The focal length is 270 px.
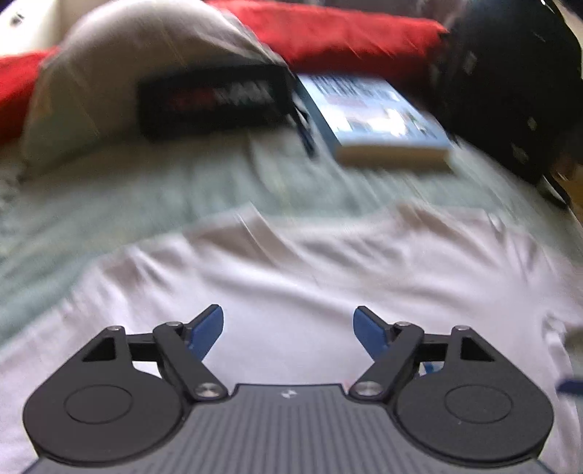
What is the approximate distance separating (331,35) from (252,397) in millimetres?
650

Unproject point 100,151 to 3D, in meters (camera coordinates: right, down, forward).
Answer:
(-0.253, -0.126, 0.284)

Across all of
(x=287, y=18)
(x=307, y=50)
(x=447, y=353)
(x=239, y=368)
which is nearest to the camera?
(x=447, y=353)

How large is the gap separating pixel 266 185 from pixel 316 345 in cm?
16.1

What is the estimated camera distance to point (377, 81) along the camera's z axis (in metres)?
0.45

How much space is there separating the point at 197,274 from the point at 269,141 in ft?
0.64

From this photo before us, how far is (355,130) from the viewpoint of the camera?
0.31m

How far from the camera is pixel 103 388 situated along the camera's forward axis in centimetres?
5.3

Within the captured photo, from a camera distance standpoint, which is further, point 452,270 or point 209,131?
point 209,131

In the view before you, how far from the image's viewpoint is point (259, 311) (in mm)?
173

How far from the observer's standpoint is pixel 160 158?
11.03 inches

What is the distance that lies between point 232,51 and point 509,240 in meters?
0.43

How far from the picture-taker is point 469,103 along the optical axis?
0.38 metres

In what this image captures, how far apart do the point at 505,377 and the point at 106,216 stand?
30.0 centimetres

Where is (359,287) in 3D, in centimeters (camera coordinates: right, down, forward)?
(5.2, 3.0, 19.3)

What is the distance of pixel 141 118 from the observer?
27.7 centimetres

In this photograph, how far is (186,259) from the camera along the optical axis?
0.19 metres

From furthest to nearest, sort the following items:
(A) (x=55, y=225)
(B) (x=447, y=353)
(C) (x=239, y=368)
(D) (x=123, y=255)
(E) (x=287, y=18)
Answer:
1. (E) (x=287, y=18)
2. (A) (x=55, y=225)
3. (D) (x=123, y=255)
4. (C) (x=239, y=368)
5. (B) (x=447, y=353)

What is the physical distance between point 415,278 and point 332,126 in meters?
0.21

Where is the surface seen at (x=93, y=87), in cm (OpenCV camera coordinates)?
(-26.8, -21.8, 25.2)

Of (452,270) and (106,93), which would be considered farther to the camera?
(106,93)

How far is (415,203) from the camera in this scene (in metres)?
0.25
